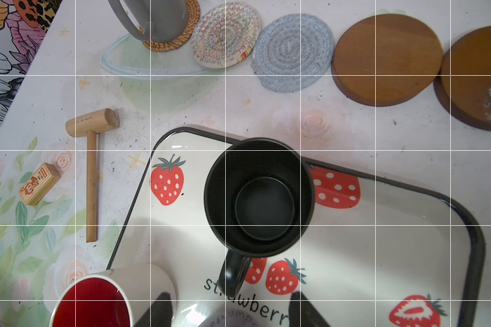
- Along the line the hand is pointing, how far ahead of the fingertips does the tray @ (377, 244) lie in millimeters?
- 96 mm
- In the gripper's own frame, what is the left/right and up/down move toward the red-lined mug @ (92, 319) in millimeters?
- 141 mm to the left, 117 mm down
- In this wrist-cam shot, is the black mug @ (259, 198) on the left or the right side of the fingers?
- Right
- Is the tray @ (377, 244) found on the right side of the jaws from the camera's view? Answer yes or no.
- Yes
